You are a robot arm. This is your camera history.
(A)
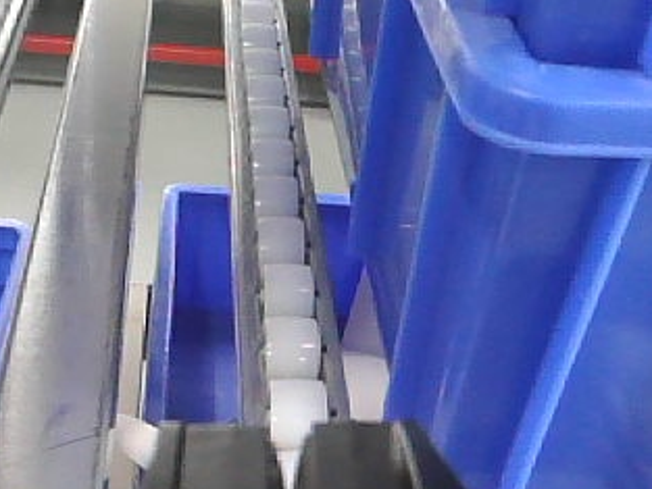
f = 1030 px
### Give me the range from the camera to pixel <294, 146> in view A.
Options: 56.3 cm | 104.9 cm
56.3 cm

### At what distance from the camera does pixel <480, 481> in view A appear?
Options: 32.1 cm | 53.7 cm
32.1 cm

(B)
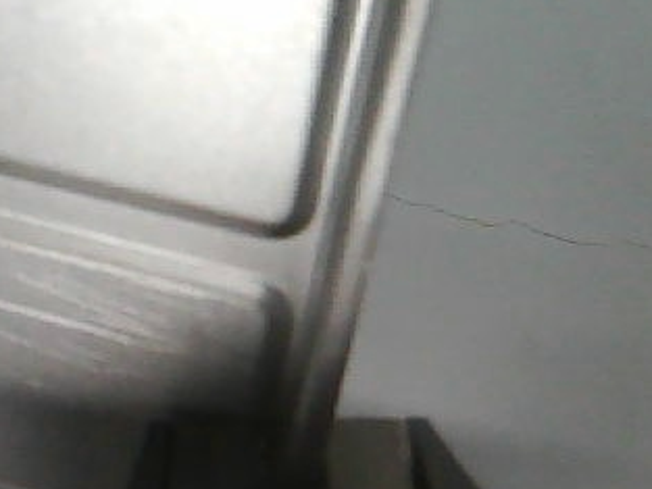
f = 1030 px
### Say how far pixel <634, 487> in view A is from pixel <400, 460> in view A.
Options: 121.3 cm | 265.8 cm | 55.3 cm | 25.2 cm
25.2 cm

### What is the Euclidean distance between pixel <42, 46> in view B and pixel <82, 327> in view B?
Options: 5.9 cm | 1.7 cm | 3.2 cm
3.2 cm

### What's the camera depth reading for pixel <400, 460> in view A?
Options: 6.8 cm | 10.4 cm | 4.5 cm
10.4 cm

